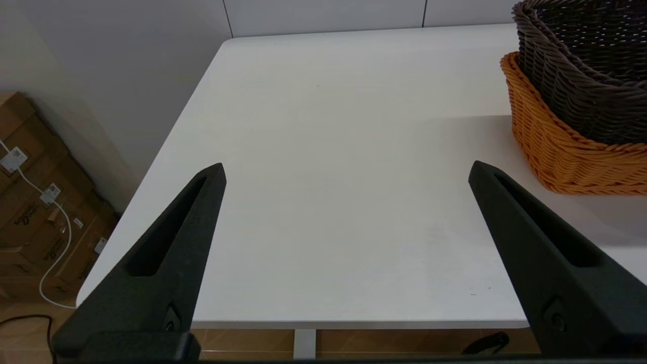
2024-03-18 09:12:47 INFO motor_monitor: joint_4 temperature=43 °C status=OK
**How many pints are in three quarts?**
Six pints.

**What depth would a depth sensor at the camera report for the spot at (73, 106) (centimetres)? Just the number.**
86.6

**Estimate how far from the lens the bare white bench at (323, 177) is. I need it in centimetres. Just the number.**
39.1

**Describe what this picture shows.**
Two dark gripper fingers reach over a white table with woven baskets at its right side, and brown boxes and a white cable are visible on the left.

**Compute the depth difference, the spot at (32, 83) minus the spot at (408, 155). I need it in centimetres. Just the number.**
40.9

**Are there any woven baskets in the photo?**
Yes, on the right.

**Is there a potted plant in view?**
No.

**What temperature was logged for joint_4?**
43 °C

**am i right that the spot at (137, 267) is further from camera than the spot at (123, 94)
(Y/N)**
N

